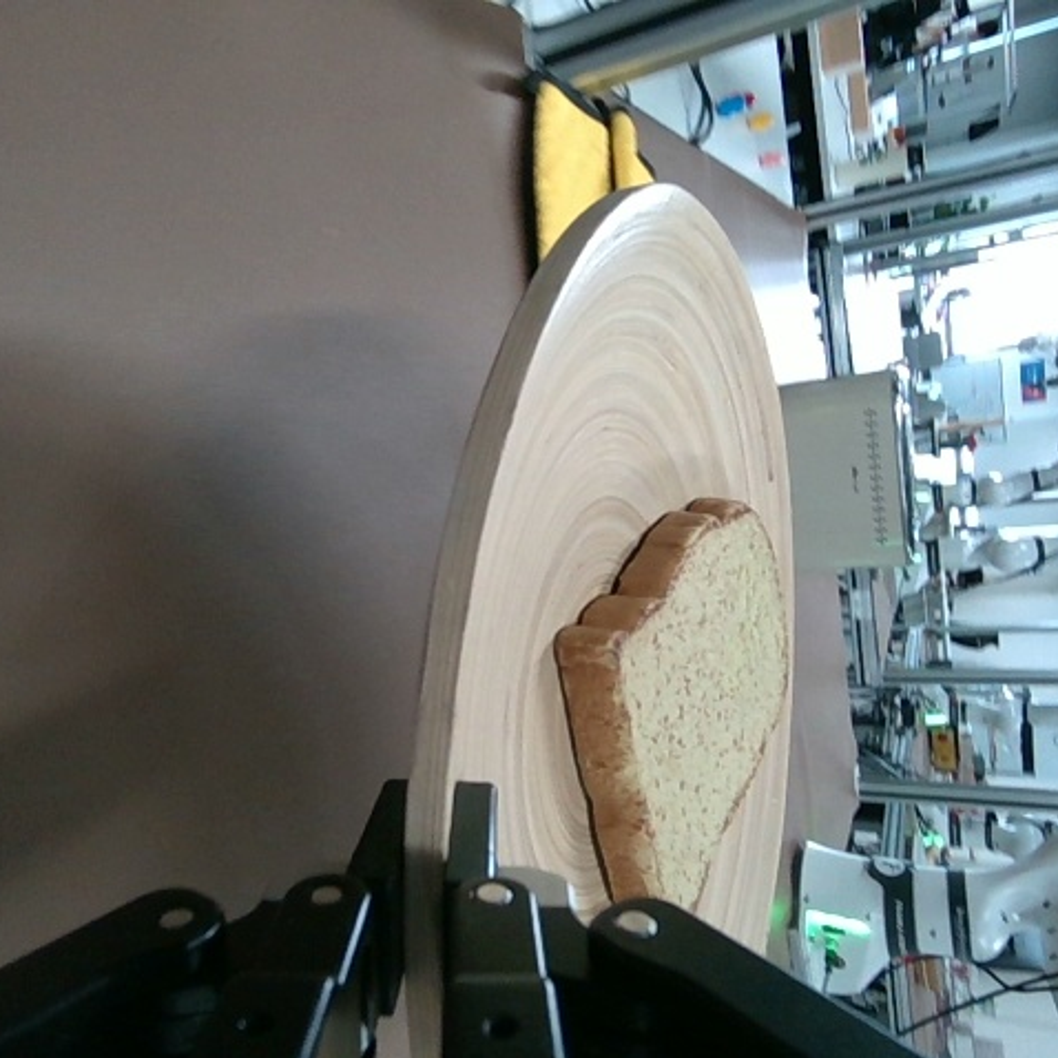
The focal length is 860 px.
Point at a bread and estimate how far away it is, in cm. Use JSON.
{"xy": [673, 665], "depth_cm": 26.9}
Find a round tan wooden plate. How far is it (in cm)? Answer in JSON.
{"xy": [629, 403], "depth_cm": 25.7}
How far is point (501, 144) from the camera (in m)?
0.531
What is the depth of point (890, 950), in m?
1.115
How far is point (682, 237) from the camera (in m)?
0.240
